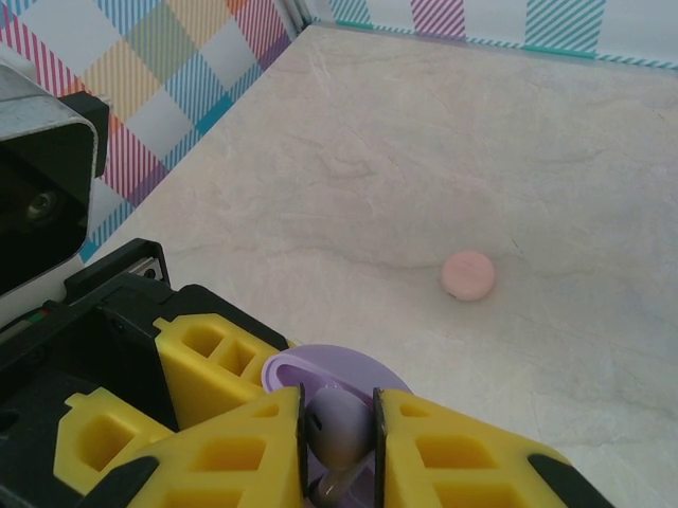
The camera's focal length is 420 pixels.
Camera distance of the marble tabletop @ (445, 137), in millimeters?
508 mm
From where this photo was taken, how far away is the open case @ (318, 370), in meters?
0.105 m
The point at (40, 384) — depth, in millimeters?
98 mm
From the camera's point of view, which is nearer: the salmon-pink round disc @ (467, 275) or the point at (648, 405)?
the point at (648, 405)
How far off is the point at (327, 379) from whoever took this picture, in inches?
4.1 in
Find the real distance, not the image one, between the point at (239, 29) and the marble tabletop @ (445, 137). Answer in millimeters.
447 mm
